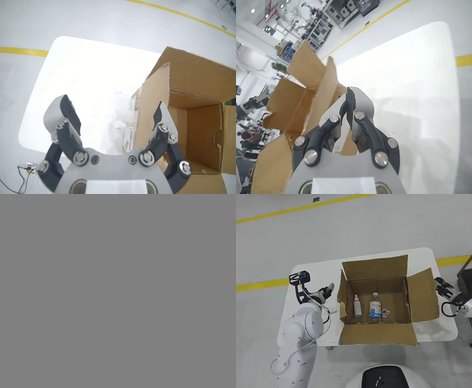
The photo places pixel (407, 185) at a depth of 0.19 metres.
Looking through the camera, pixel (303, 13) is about 4.57 metres away.
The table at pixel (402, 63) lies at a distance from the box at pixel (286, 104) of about 0.51 metres.
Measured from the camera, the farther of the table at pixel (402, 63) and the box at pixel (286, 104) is the box.
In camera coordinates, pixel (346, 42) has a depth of 2.55 metres.
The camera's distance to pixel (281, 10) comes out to 4.68 metres.
